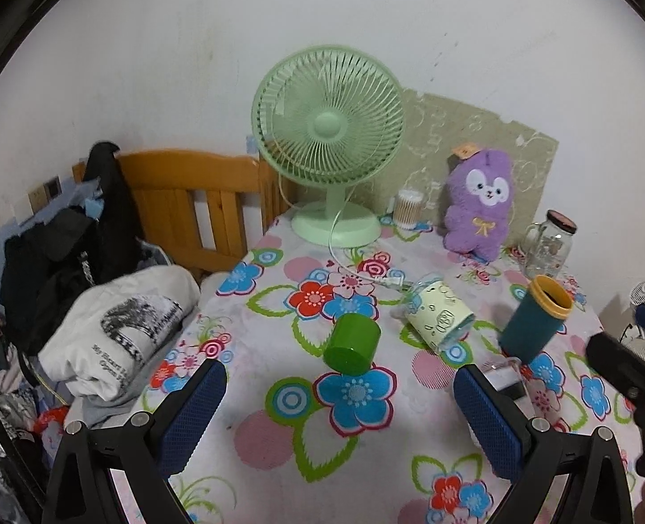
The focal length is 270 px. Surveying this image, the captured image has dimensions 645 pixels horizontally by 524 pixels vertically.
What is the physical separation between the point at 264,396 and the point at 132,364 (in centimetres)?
27.3

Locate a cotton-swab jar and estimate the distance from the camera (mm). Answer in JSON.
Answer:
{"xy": [408, 202], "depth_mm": 523}

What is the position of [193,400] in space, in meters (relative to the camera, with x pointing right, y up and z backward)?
(-0.045, -0.046, -0.078)

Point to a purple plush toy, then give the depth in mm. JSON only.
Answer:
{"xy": [480, 204], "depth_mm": 437}

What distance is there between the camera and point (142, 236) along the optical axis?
795 mm

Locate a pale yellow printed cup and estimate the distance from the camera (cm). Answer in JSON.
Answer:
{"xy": [438, 318], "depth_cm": 27.4}

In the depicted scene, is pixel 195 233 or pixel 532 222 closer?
pixel 532 222

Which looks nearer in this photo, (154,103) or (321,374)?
(321,374)

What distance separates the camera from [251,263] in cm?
43.2

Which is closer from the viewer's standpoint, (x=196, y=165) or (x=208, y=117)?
(x=208, y=117)

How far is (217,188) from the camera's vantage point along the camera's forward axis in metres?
0.635

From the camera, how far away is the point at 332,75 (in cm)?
29.6

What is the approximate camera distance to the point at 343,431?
221 millimetres

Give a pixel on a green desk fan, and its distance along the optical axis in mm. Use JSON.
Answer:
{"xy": [331, 142], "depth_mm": 341}

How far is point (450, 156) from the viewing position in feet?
1.619

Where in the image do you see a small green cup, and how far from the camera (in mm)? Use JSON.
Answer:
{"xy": [352, 345], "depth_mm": 252}

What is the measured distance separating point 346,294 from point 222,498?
0.298m

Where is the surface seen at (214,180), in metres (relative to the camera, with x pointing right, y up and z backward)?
(-0.270, 0.206, -0.624)

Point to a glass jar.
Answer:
(549, 244)

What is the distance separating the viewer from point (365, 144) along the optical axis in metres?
0.348

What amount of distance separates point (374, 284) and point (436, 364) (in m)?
0.156

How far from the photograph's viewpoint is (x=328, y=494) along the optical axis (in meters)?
0.169

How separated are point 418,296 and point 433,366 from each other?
0.276ft
